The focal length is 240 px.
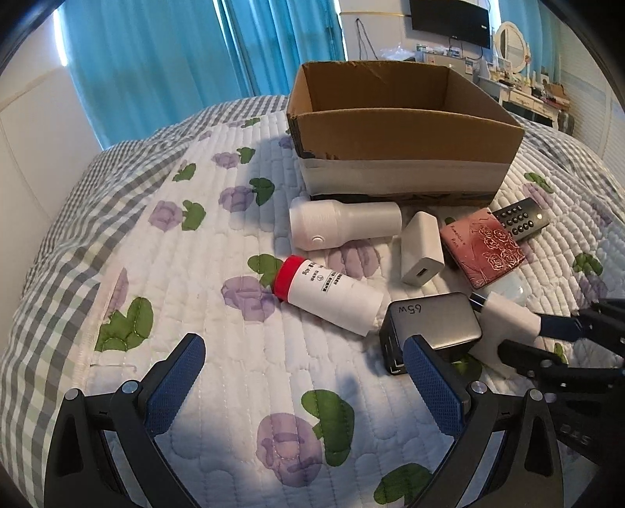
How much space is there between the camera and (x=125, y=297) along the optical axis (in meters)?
0.116

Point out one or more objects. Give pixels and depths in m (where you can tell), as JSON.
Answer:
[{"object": "red-capped white bottle", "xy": [328, 293], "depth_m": 0.161}, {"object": "mirror", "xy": [512, 43]}, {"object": "white plug", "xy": [422, 246], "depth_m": 0.169}, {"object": "quilted bed", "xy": [234, 391], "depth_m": 0.132}, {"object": "large white bottle", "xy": [344, 227], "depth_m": 0.194}, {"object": "open cardboard box", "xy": [406, 129], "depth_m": 0.144}]

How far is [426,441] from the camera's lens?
107 millimetres

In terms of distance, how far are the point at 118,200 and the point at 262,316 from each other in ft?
0.581

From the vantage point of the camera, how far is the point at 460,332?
12.8 cm

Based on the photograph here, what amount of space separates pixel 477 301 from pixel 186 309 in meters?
0.205

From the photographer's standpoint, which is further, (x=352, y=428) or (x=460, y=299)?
(x=460, y=299)

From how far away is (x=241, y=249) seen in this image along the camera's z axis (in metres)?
0.208

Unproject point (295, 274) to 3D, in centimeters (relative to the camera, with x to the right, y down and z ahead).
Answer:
(-0.6, 0.5, 16.8)

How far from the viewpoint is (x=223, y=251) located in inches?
7.93

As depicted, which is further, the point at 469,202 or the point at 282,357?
the point at 469,202

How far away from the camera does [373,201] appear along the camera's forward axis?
21.4cm

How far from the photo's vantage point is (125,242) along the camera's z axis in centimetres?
14.7

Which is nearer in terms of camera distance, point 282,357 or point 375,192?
point 282,357

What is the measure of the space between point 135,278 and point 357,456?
0.579 feet

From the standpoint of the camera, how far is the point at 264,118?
0.377 metres

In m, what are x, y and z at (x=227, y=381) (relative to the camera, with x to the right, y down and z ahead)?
(-0.048, 0.073, 0.136)

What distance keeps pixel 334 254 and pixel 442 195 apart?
0.129 m
